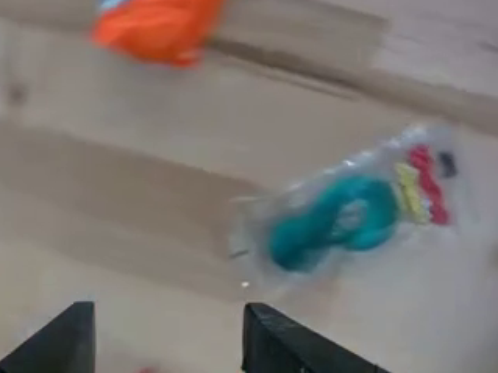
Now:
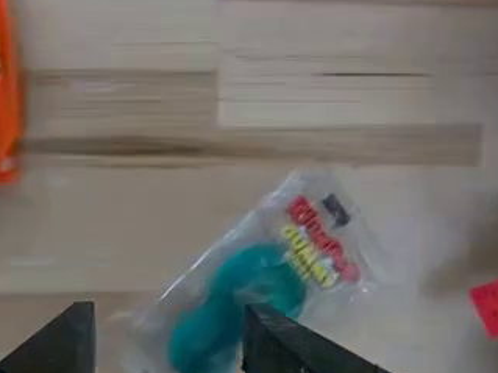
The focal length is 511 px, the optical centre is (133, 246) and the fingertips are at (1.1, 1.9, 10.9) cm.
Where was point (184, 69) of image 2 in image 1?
[363, 11]
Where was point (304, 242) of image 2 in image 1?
[412, 181]
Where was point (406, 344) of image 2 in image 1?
[467, 291]
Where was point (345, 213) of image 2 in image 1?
[455, 168]
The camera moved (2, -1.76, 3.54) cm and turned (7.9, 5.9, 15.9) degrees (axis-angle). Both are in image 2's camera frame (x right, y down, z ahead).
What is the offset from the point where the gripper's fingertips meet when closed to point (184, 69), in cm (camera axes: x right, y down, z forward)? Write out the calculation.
In image 1: (363, 11)
Lens distortion: small
With the camera's turn undone = (363, 11) rotated by (-7.9, -5.9, -15.9) degrees = (236, 56)
Disparity in x = 236 - 184 = 52 px
Pixels from centre = 236 - 133 = 103 px
Depth = (focal length · move right - pixels from centre · move ahead) / disparity = (511 · 2 - 103 · 3.54) / 52 = (1022 - 364.62) / 52 = 657.38 / 52 = 12.6 cm
Right of the camera = (x - centre x) · depth / focal length = (184 - 133) · 12.6 / 511 = 1.3 cm
Down from the camera = (y - centre y) · depth / focal length = (69 - 246) · 12.6 / 511 = -4.4 cm
From the fingertips = (right, down, depth) - fingertips = (1.3, -4.4, 12.6) - (1.1, 1.9, 10.9) = (0.2, -6.3, 1.7) cm
Between the fingers? no
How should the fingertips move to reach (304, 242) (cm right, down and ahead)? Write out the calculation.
In image 1: (412, 181)
Lens distortion: small
With the camera's turn undone = (412, 181) rotated by (-7.9, -5.9, -15.9) degrees = (327, 190)
Disparity in y = 190 - 242 = -52 px
Pixels from centre = 190 - 246 = -56 px
Depth = (focal length · move down - pixels from centre · move ahead) / disparity = (511 · (-1.76) - (-56) · 3.54) / (-52) = (-899.36 - (-198.24)) / (-52) = -701.12 / (-52) = 13.5 cm
Right of the camera = (x - centre x) · depth / focal length = (304 - 133) · 13.5 / 511 = 4.5 cm
Down from the camera = (y - centre y) · depth / focal length = (242 - 246) · 13.5 / 511 = -0.1 cm
From the fingertips = (right, down, depth) - fingertips = (4.5, -0.1, 13.5) - (1.1, 1.9, 10.9) = (3.4, -2.0, 2.6) cm
Between the fingers? no
